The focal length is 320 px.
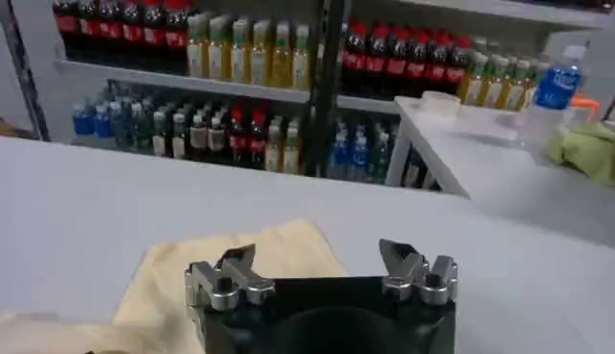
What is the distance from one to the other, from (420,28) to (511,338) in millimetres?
1228

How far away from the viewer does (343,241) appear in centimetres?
32.4

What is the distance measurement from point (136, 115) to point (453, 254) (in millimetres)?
1202

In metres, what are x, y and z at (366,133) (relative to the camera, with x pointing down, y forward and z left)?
(-0.205, 1.314, -0.227)

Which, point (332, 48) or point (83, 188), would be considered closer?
point (83, 188)

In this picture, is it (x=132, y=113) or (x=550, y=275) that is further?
(x=132, y=113)

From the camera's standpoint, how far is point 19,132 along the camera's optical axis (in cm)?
184.1

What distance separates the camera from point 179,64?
1.129 m

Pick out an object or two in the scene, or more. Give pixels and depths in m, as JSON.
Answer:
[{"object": "sleeve", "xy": [280, 250], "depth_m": 0.302}]

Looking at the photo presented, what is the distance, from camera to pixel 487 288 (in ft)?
0.959

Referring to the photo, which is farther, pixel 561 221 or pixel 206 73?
pixel 206 73

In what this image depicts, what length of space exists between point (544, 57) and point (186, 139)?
1541 millimetres

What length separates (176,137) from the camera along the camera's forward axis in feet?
4.000

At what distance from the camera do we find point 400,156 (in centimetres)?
101.6

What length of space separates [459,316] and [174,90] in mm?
1395

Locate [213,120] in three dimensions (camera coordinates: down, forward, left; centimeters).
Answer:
(-23.4, 119.5, 36.7)

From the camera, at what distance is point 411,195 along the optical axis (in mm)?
428

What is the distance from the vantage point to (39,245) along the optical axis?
267 millimetres
